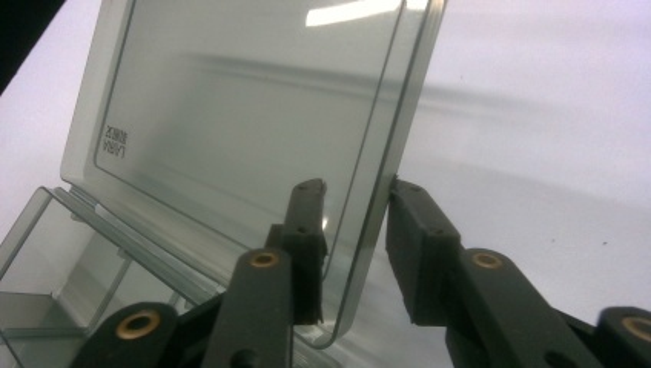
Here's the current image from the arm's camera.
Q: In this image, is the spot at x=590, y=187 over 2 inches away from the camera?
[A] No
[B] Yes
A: B
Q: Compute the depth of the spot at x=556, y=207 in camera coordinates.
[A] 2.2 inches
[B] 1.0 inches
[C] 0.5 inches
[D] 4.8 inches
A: D
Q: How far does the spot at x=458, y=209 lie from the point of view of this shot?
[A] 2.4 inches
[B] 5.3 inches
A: B
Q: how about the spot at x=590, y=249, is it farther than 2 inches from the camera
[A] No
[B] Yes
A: B
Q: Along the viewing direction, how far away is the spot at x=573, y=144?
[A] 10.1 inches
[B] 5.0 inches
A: B
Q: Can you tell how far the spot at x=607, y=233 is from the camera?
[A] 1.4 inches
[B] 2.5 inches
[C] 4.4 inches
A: C
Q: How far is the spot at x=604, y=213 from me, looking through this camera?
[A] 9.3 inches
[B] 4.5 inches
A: B
